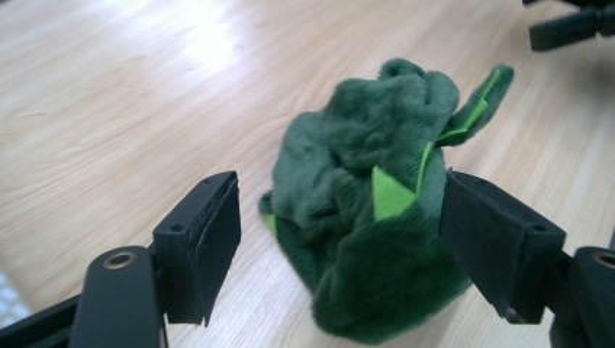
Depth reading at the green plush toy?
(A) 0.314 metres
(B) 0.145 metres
B
